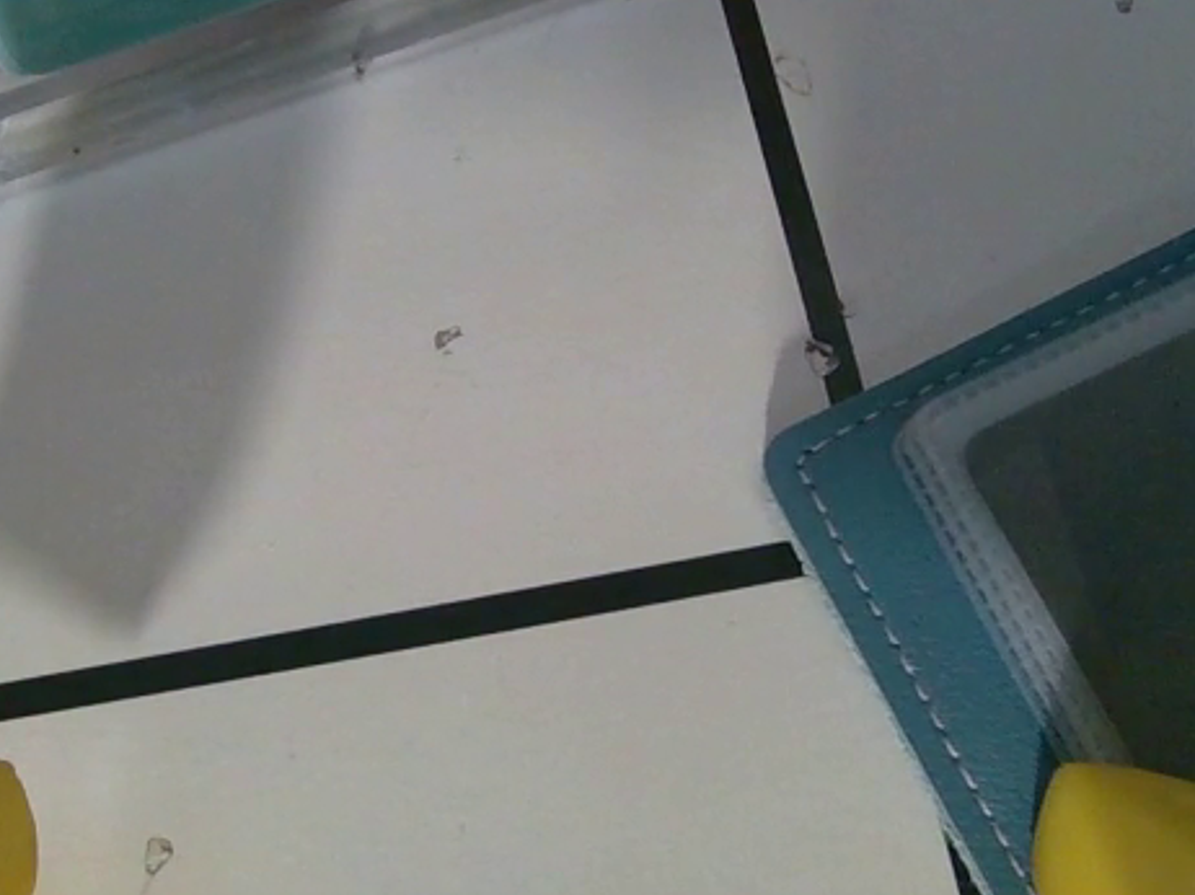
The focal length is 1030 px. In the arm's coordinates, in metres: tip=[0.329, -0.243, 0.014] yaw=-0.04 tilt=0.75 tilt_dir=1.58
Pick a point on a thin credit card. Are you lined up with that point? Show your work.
Thin credit card: pixel (1170, 500)
Spot straight below the gripper: (535, 809)
Error right in the picture ≈ 0.061 m
Error up in the picture ≈ 0.028 m
Picture right, in the arm's axes = (cos(yaw), sin(yaw)) = (cos(-0.04), sin(-0.04)) = (0.999, -0.040)
Picture up, in the arm's axes = (-sin(yaw), cos(yaw)) = (0.040, 0.999)
Move = error right × picture right + error up × picture up = 0.061 × (0.999, -0.040) + 0.028 × (0.040, 0.999) = (0.062, 0.026) m
Goal = tip + move = (0.329, -0.243) + (0.062, 0.026) = (0.391, -0.217) m
Length of the move = √(0.062² + 0.026²) = 0.067 m
Lined up (within 0.02 m)? 0.067 ≥ 0.02, so no
